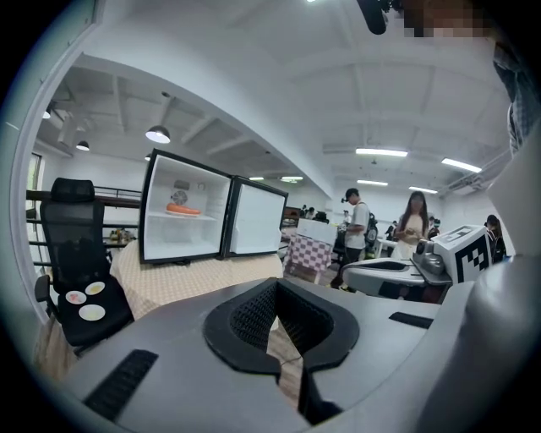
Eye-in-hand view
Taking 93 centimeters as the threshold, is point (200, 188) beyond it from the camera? no
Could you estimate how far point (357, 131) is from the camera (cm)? About 259 centimeters from the camera.
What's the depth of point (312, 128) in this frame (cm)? The camera is 297 centimeters from point (312, 128).
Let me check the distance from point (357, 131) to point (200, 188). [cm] My estimate is 378 centimeters.
